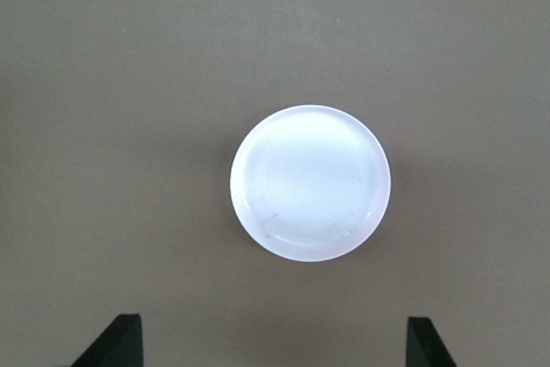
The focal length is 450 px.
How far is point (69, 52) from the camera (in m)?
0.510
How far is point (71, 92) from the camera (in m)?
0.518
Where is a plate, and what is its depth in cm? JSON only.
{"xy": [310, 172], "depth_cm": 52.6}
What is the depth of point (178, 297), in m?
0.561
